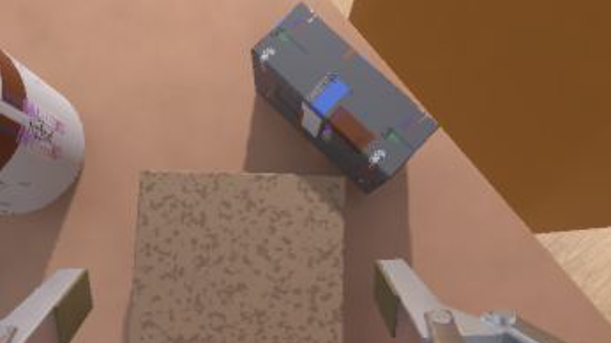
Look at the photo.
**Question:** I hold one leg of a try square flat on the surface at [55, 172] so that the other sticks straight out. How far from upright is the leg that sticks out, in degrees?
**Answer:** About 90°.

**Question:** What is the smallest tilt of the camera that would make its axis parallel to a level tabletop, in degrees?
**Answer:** About 79°.

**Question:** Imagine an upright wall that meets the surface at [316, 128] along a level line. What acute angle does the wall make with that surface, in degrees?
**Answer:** About 0°.

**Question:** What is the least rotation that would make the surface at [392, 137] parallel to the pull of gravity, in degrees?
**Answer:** About 90°.

